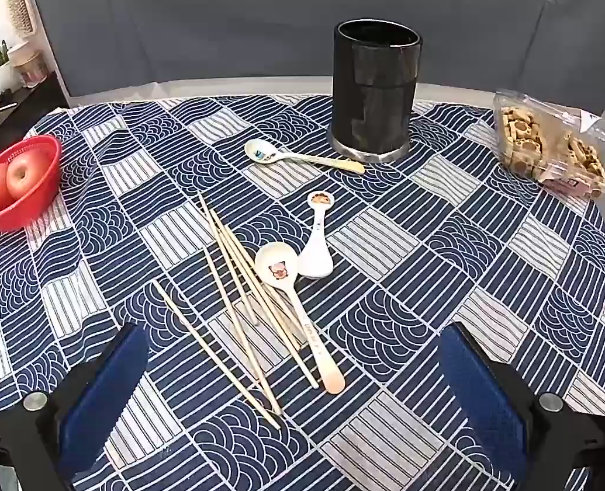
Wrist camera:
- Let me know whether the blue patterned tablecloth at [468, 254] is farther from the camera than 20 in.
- No.
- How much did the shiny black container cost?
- I can't tell its price from the photo.
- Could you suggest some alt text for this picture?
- Spoons and chopsticks lie on a blue and white patterned cloth, with a gripper's two fingers in the foreground.
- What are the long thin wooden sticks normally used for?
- Picking up and eating food
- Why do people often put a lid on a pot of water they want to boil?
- To trap heat so it boils faster
